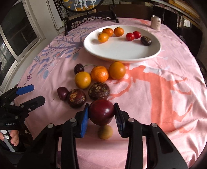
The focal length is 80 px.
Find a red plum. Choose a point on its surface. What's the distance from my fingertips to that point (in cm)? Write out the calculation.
Where the fingertips would meet: at (103, 106), depth ≈ 12.9 cm
Red plum: at (101, 112), depth ≈ 9.9 cm
Ahead = object depth - fingertip depth = 9.9 - 12.9 = -3.0 cm
Right of the fingertips ≈ -0.3 cm
Down from the fingertips ≈ -0.1 cm
Straight-line distance = √(ahead² + right² + down²) = √((-3.0)² + (-0.3)² + (-0.1)²) = 3.0 cm
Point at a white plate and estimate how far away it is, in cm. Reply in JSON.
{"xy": [152, 54], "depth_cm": 16.0}
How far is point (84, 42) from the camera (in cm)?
22.7
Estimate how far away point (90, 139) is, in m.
0.11
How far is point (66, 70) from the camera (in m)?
0.22
